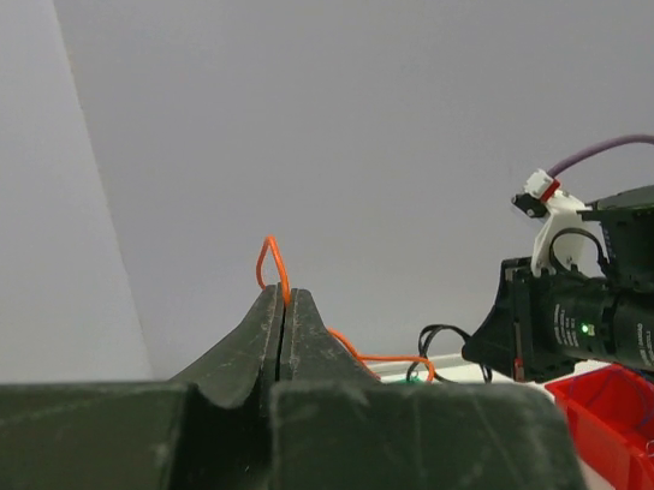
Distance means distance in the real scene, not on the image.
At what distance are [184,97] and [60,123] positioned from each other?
172 millimetres

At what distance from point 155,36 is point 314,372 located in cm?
69.5

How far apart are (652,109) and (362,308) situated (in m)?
0.561

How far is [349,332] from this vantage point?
0.847 metres

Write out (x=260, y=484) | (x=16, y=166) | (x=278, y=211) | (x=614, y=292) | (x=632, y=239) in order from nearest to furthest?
1. (x=260, y=484)
2. (x=632, y=239)
3. (x=614, y=292)
4. (x=16, y=166)
5. (x=278, y=211)

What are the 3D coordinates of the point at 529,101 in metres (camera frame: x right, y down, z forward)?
(0.312, -0.222, 0.733)

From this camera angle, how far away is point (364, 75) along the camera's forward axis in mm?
696

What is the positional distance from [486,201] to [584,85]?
8.87 inches

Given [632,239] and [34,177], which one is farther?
[34,177]

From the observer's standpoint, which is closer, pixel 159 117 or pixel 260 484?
pixel 260 484

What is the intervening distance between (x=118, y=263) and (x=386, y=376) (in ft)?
1.619

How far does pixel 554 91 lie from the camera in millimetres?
732

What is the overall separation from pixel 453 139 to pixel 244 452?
0.745 metres

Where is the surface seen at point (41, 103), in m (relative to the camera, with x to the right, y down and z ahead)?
(-0.355, -0.176, 0.565)

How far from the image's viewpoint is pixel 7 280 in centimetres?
48.2

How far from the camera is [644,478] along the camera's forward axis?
1.642ft

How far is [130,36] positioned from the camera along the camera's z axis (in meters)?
0.647

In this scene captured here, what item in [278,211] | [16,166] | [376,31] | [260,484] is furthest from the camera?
[278,211]

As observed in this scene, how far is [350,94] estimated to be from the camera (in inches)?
27.74

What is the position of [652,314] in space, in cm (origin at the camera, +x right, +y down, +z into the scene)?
(20.2, 4.3, 29.9)

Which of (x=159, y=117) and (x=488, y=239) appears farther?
(x=488, y=239)

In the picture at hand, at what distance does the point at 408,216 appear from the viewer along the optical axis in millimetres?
781

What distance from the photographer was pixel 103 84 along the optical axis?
0.665 meters
